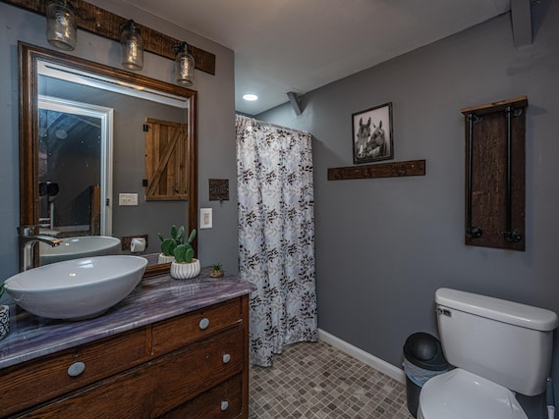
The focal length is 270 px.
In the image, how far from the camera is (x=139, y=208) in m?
1.51

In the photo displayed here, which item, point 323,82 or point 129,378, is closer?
point 129,378

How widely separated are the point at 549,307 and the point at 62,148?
2549 millimetres

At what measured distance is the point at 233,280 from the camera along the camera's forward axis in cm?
146

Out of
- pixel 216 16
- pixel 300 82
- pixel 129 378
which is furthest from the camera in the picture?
pixel 300 82

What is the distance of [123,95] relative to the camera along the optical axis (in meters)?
1.44

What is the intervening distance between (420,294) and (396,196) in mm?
708

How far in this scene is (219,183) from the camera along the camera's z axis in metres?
1.80

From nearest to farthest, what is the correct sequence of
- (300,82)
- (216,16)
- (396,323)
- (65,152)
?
(65,152)
(216,16)
(396,323)
(300,82)

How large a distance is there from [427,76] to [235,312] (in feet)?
6.30

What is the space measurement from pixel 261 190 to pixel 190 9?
125 cm

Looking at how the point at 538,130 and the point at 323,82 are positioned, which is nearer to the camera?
the point at 538,130

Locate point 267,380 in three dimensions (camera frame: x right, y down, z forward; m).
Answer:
(-0.09, 1.26, 1.98)

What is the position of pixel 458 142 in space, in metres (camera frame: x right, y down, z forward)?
(1.12, -0.42, 1.71)

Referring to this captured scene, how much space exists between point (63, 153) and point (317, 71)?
1.83m

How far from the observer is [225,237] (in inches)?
72.7

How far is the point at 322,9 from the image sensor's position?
147cm

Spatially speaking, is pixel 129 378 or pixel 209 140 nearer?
pixel 129 378

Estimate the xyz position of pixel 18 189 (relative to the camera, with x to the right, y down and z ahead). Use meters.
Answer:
(-1.11, -0.08, 1.12)

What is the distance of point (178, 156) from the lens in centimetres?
161

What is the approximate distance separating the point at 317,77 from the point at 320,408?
2.45 metres

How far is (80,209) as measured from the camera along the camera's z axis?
51.7 inches

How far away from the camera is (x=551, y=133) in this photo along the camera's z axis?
4.58ft
